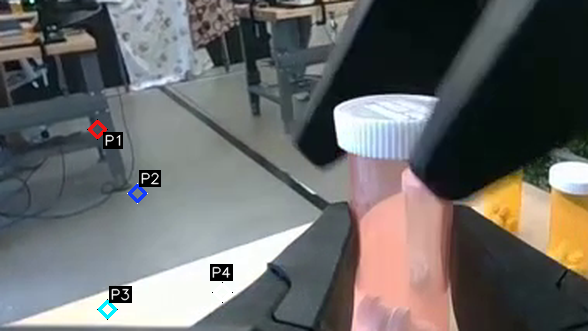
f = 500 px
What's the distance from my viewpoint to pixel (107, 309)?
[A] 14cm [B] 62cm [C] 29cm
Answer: [C]
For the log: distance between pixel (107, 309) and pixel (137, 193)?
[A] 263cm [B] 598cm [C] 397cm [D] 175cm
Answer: [A]
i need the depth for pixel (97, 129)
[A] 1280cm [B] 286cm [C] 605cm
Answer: [B]
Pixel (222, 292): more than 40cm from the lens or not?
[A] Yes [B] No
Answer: [B]
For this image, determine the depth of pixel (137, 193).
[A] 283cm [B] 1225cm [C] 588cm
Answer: [A]
